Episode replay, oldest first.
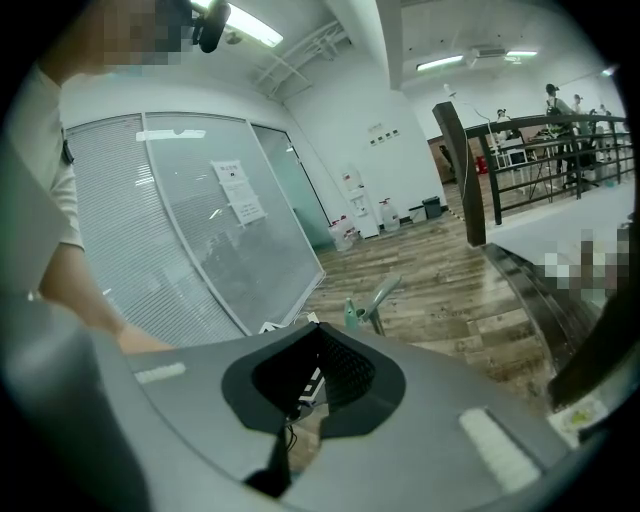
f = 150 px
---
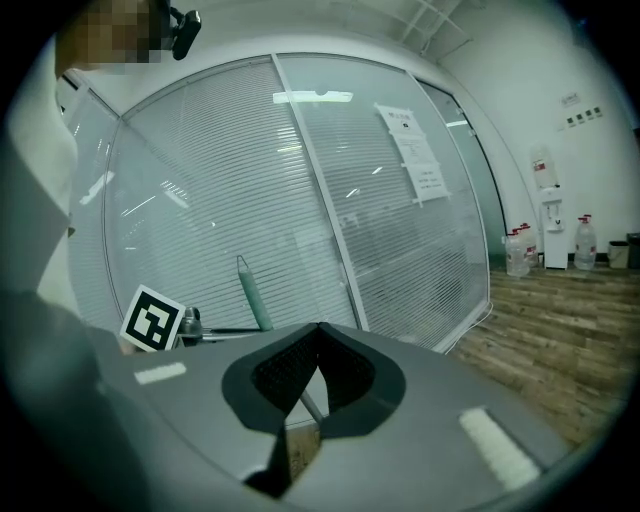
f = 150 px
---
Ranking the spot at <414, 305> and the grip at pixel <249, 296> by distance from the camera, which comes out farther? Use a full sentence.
Given the spot at <414, 305> and the grip at pixel <249, 296>, the farther one from the lens is the spot at <414, 305>.

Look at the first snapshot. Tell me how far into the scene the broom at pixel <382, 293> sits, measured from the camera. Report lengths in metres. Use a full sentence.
The broom at pixel <382, 293> has a depth from the camera of 0.27 m.

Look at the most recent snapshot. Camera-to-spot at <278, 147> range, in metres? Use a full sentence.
From the look of it, the spot at <278, 147> is 0.61 m from the camera.

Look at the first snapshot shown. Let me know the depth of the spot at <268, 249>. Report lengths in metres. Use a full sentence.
From the look of it, the spot at <268, 249> is 1.51 m from the camera.

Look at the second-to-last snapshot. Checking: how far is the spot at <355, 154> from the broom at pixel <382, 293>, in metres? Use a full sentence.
The straight-line distance between the spot at <355, 154> and the broom at pixel <382, 293> is 2.76 m.

